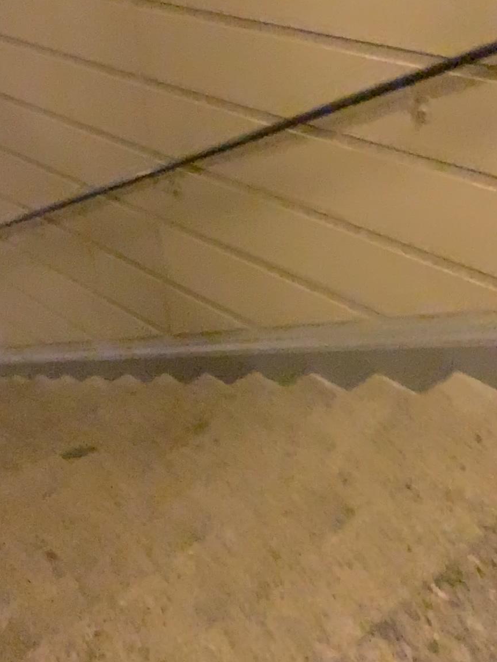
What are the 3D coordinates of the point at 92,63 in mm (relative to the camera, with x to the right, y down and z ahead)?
(-657, -1128, 3873)

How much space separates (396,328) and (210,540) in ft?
3.55

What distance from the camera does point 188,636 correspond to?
6.41 ft

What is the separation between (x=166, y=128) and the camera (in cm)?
367

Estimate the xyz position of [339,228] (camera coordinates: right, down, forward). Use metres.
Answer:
(0.31, -0.35, 3.14)

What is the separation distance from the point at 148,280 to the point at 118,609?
224 cm

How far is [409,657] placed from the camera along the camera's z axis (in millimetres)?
1625

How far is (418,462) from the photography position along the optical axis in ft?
8.02

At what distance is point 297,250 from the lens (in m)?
3.35

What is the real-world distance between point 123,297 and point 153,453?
138 cm

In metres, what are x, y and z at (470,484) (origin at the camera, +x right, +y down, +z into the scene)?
(0.53, 0.36, 2.23)

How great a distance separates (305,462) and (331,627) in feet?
2.89

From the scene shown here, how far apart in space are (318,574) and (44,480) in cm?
161

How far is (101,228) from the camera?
4.38 m

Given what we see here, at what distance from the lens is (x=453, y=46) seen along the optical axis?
8.22ft

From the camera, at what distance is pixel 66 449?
3.68 metres

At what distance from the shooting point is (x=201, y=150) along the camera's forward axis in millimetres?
3554
